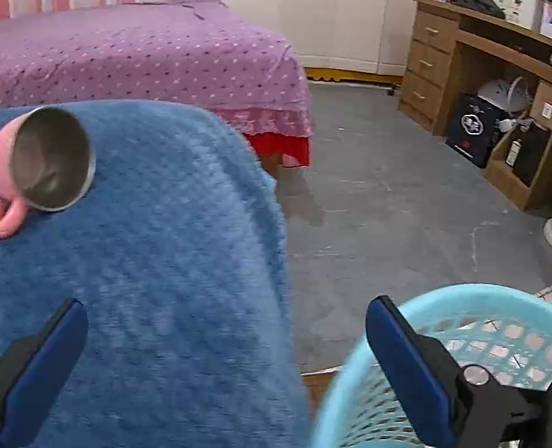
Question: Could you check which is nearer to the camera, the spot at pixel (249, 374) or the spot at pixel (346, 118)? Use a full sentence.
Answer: In the depth comparison of the spot at pixel (249, 374) and the spot at pixel (346, 118), the closer one is the spot at pixel (249, 374).

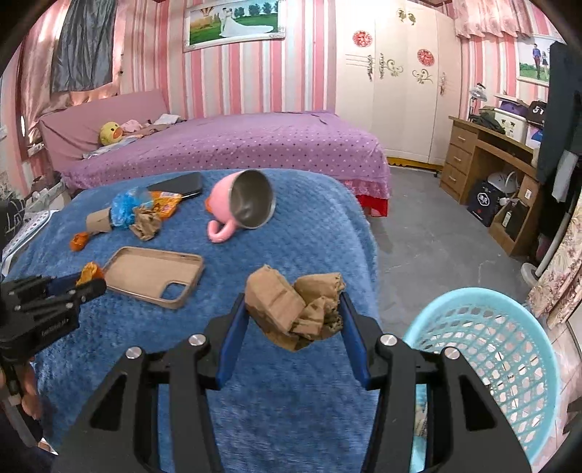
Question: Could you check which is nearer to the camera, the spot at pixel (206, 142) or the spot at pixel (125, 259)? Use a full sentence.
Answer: In the depth comparison of the spot at pixel (206, 142) and the spot at pixel (125, 259), the closer one is the spot at pixel (125, 259).

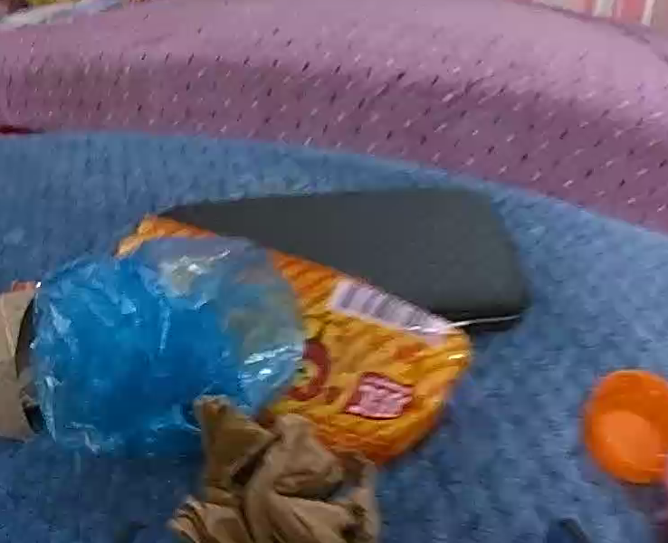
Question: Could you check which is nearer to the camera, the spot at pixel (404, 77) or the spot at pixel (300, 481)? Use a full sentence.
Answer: In the depth comparison of the spot at pixel (404, 77) and the spot at pixel (300, 481), the closer one is the spot at pixel (300, 481).

